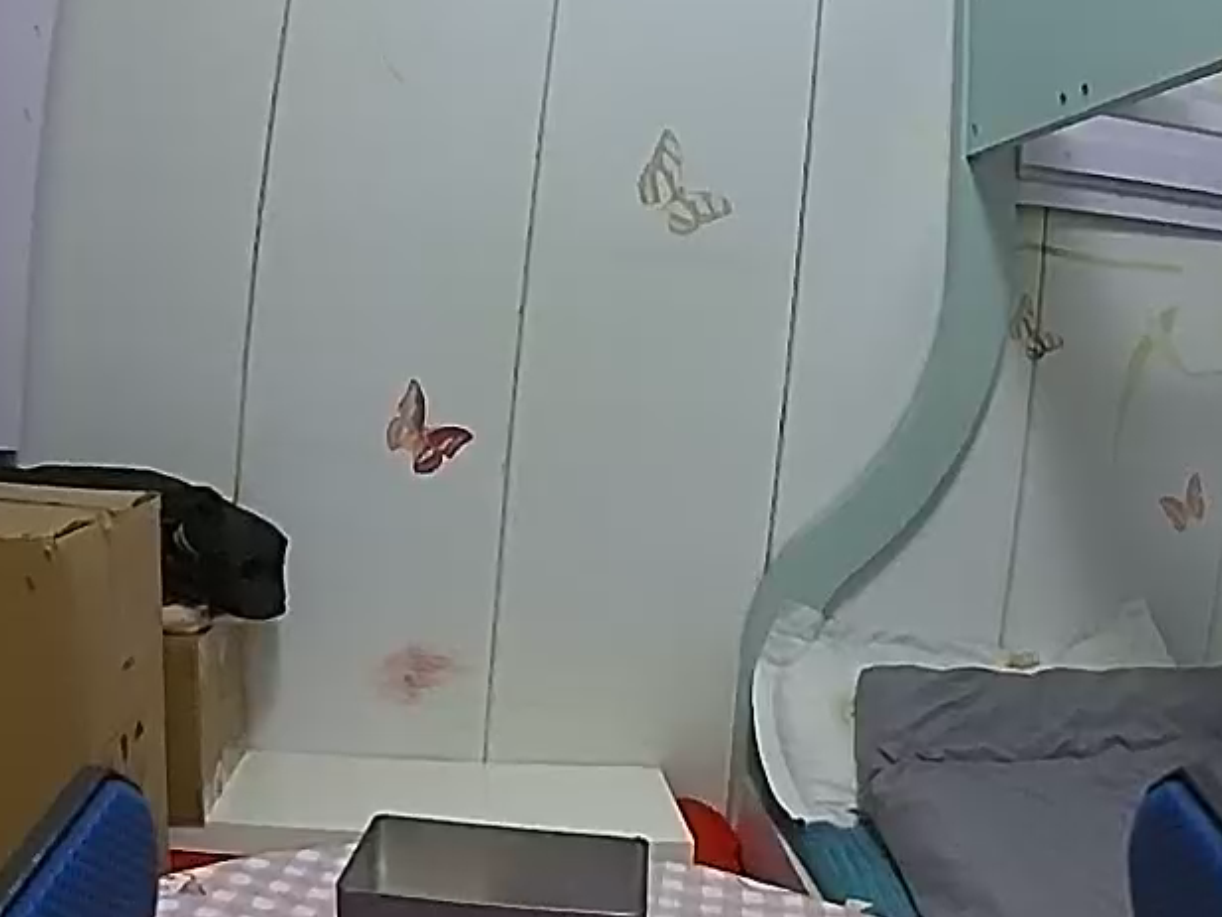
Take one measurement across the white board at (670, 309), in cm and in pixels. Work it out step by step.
True size ≈ 38.4 cm
Opposite edges: (527, 294), (789, 323)
Size in pixels = √((789 - 527)² + (323 - 294)²) = 264 px
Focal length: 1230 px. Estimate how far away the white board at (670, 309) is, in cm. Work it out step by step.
Depth = focal length × true size / size in pixels = 1230 × 38.4 / 264 = 178.9 cm
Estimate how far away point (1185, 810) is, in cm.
10.0
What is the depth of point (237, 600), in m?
1.507
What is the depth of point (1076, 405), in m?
1.843
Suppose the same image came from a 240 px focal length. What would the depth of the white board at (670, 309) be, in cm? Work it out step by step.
Depth = focal length × true size / size in pixels = 240 × 38.4 / 264 = 34.9 cm
